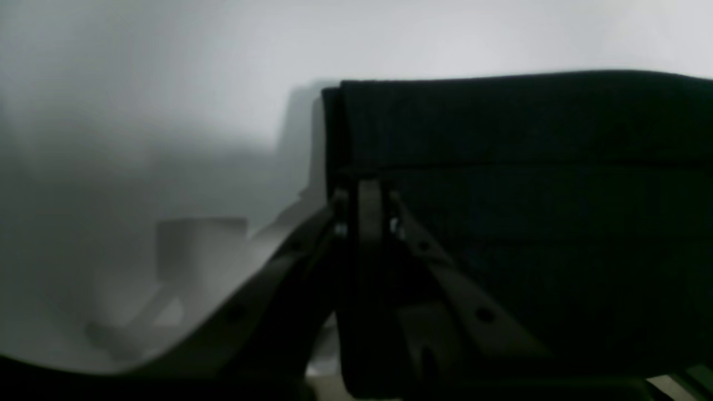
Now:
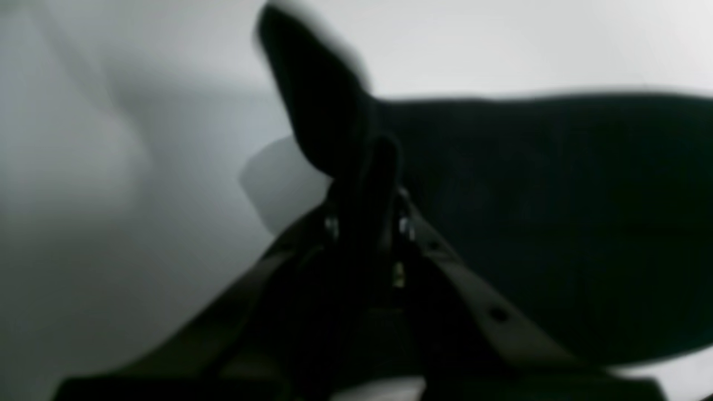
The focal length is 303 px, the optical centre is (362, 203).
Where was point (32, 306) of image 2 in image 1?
[86, 208]
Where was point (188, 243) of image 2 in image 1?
[266, 150]
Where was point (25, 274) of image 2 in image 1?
[73, 172]
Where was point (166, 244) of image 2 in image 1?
[241, 149]
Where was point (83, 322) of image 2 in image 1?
[148, 230]
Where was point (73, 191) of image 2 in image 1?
[122, 73]
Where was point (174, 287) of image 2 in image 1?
[249, 199]
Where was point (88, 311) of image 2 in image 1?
[153, 218]
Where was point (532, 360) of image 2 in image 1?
on the gripper
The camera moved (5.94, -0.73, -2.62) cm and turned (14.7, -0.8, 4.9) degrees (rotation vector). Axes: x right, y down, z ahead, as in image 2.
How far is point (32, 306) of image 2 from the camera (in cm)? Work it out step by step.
In image 1: (86, 208)
Lens distortion: too large to triangulate
Estimated depth ≈ 18.1 cm
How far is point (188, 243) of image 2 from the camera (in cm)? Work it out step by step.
In image 1: (266, 150)
Lens distortion: small
Without the rotation = (266, 150) rotated by (-14.7, 0.8, -4.9) degrees = (271, 236)
Parallax in x = 271 - 188 = 83 px
Pixels from centre = 271 - 362 = -91 px
Depth = (focal length × move right - pixels from centre × move ahead) / parallax = (303 × 5.94 - (-91) × (-2.62)) / 83 = (1799.82 - 238.42) / 83 = 1561.4 / 83 = 18.8 cm
